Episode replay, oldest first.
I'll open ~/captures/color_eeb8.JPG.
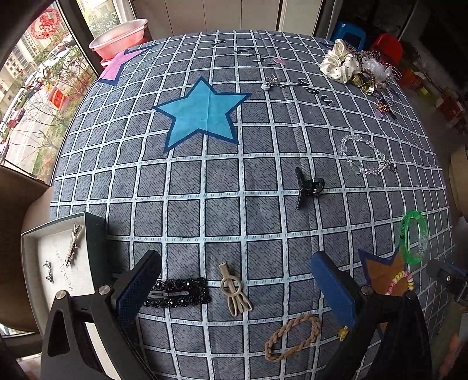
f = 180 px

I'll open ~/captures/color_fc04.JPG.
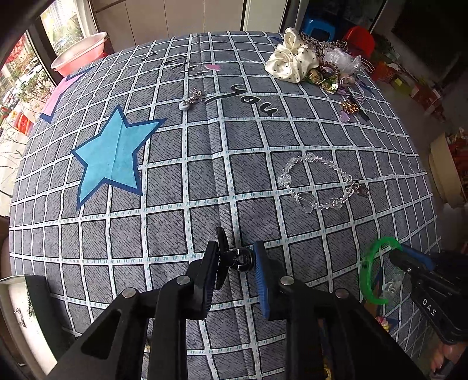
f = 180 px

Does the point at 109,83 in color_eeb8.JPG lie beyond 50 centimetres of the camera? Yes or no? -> no
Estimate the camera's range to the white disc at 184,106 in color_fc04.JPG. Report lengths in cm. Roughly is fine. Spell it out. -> seventeen centimetres
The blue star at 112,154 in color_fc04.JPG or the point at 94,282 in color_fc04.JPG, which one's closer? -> the point at 94,282 in color_fc04.JPG
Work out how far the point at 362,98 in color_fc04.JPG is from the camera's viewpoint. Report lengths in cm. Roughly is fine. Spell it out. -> twenty-two centimetres
